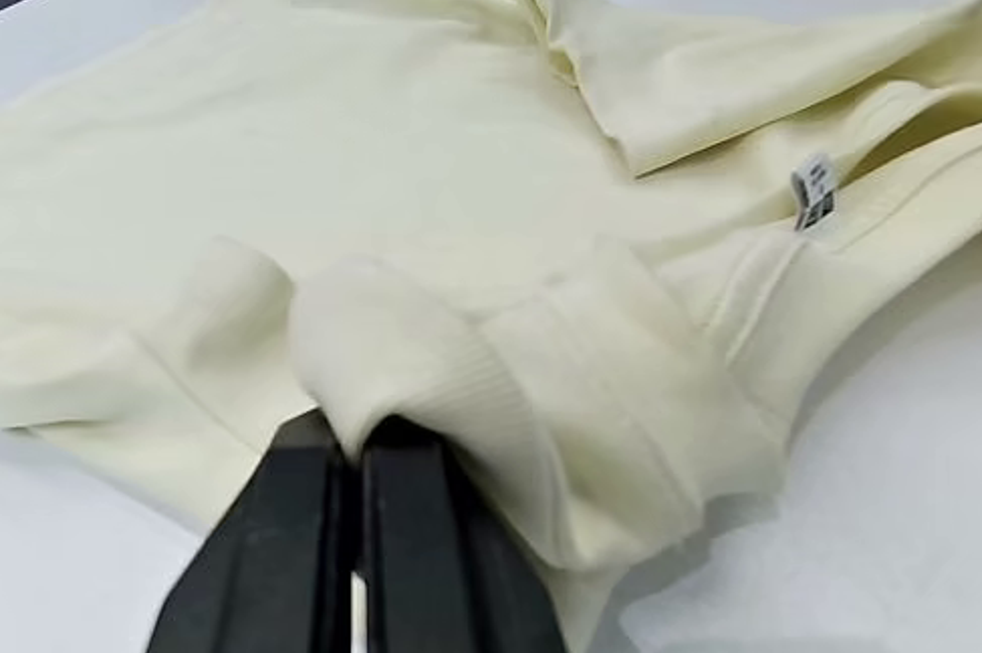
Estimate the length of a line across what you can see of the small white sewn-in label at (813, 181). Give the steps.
True size ≈ 1.8 cm
Edge pixels: (810, 159), (819, 221)
Size in pixels = √((819 - 810)² + (221 - 159)²) = 63 px
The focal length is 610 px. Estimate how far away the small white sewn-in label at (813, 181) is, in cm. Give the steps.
Depth = focal length · true size / size in pixels = 610 · 1.8 / 63 = 17.4 cm
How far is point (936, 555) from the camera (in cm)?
12.0
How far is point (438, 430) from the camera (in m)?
0.074
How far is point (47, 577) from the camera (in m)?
0.145
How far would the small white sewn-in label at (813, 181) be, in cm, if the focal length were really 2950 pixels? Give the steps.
Depth = focal length · true size / size in pixels = 2950 · 1.8 / 63 = 84.3 cm
